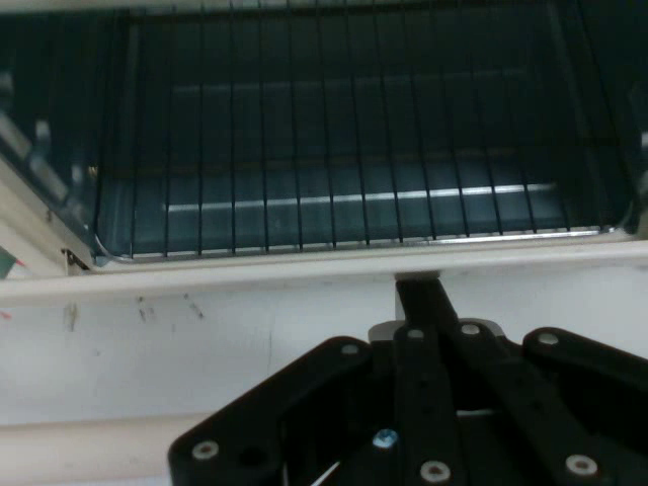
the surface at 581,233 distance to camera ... 18 in
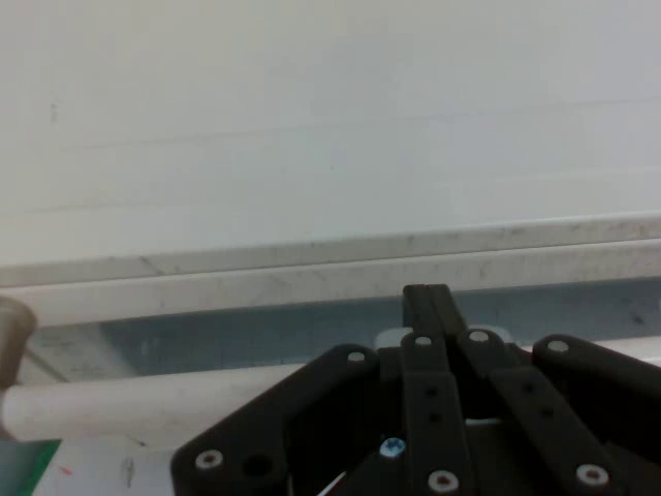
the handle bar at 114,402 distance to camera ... 8 in
